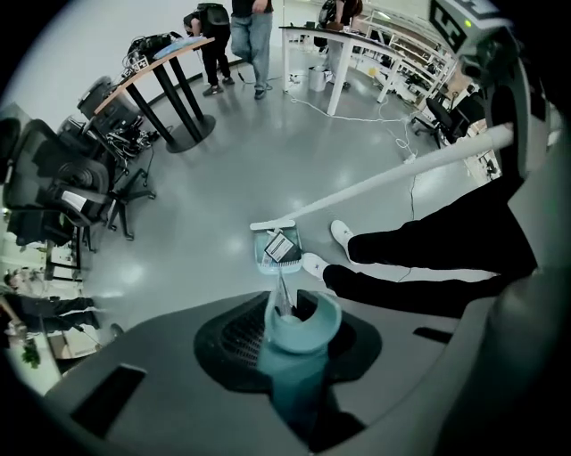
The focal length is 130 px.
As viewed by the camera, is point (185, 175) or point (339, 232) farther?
point (185, 175)

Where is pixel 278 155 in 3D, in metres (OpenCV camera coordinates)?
(-0.053, -0.533, 0.925)

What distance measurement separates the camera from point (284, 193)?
849mm

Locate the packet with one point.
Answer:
(281, 247)

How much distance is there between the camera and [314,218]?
2.687 feet

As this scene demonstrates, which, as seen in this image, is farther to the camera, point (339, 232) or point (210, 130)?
point (210, 130)

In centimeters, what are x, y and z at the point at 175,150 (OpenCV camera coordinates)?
(-104.5, -73.2, 95.6)

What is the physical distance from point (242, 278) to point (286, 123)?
1278 millimetres

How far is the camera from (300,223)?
2.654ft

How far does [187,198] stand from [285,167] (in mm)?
739

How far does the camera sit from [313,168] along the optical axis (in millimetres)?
901

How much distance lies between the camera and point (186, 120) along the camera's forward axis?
0.767m

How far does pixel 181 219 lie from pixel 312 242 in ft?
2.923

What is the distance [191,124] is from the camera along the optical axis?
820 millimetres

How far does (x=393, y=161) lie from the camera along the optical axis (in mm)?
957

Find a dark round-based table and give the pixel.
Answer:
(179, 88)

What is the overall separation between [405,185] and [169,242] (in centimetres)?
189.1

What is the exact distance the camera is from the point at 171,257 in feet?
2.394

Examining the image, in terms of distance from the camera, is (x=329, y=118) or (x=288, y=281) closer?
(x=288, y=281)
